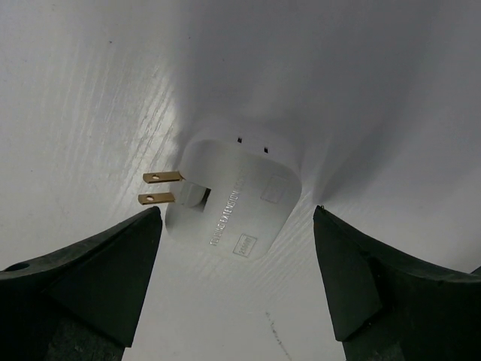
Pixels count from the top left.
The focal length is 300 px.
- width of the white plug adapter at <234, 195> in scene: 2.2 in.
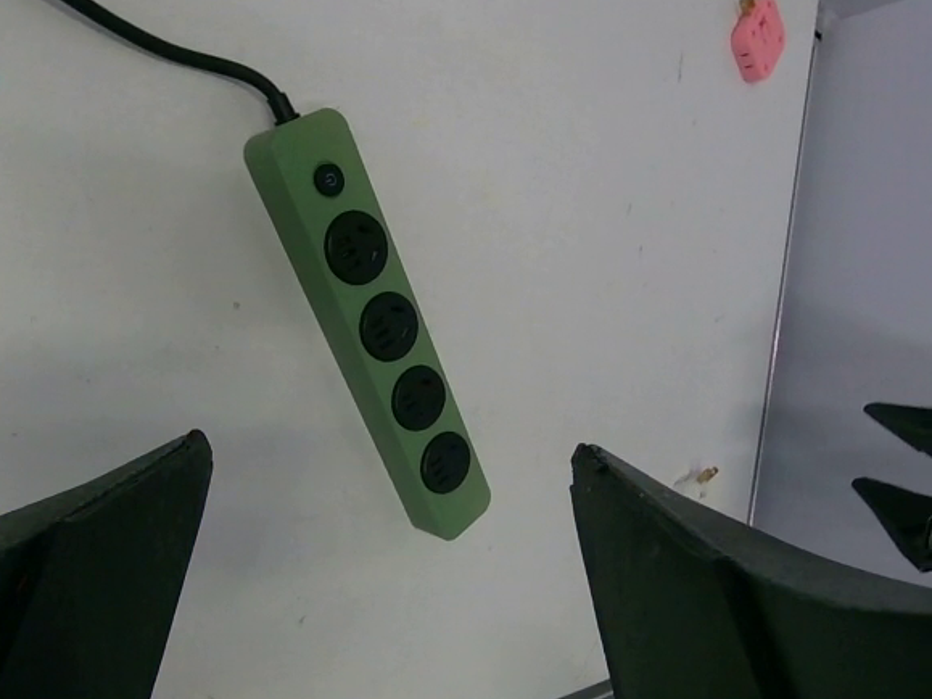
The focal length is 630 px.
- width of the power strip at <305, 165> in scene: 2.0 in.
